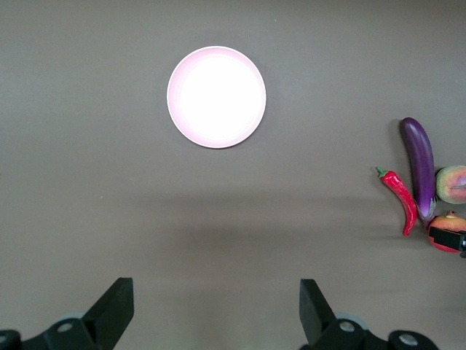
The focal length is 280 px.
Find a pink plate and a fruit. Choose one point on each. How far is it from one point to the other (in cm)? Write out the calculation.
Pink plate: pixel (215, 91), depth ≈ 57.5 cm
Fruit: pixel (450, 179), depth ≈ 55.8 cm
Offset in the image plane ≈ 50.2 cm
Depth offset = 57.5 - 55.8 = 1.7 cm
Distance = sqrt(offset in the image plane^2 + depth offset^2) = sqrt(50.2^2 + 1.7^2) = 50.2 cm
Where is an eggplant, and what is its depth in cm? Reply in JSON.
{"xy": [418, 146], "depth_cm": 56.8}
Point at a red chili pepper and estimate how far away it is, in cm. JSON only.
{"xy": [389, 178], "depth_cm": 59.2}
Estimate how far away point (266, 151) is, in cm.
60.2
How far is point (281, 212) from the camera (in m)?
0.624
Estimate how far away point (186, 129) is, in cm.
57.7
